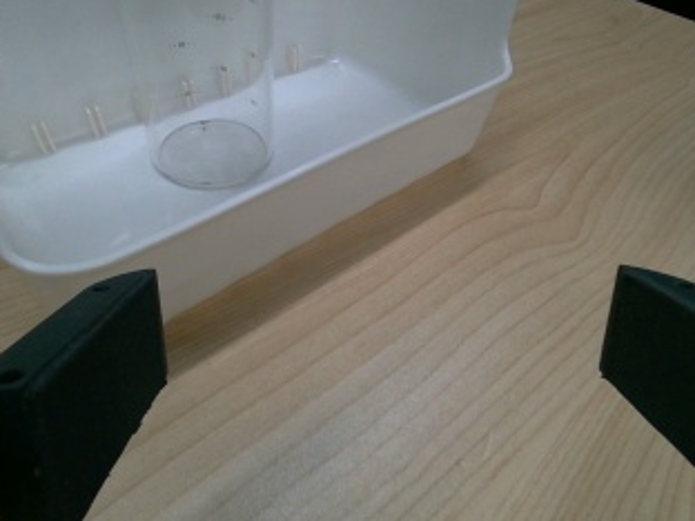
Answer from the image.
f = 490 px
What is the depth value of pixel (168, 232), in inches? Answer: 5 in
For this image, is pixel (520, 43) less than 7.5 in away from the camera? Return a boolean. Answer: False
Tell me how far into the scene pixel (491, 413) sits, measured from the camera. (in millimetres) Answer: 165 mm
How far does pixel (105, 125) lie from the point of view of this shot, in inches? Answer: 9 in
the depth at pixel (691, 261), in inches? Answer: 9 in
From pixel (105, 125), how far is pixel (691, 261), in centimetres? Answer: 29 cm
